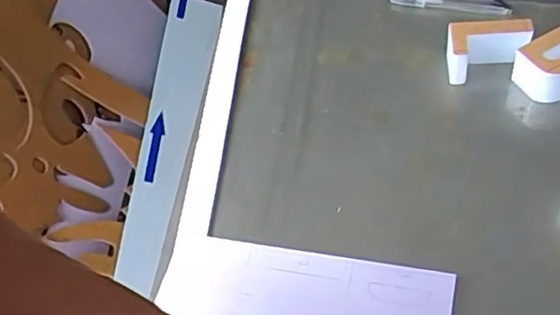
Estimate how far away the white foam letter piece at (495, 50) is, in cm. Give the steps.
Edge pixels: (447, 35), (533, 35)
Real span ≈ 8.9 cm
Span in the image = 533 − 447 = 86 px
Focal length ≈ 620 px
Depth = focal length × real span / span in the image = 620 × 8.9 / 86 = 64.2 cm
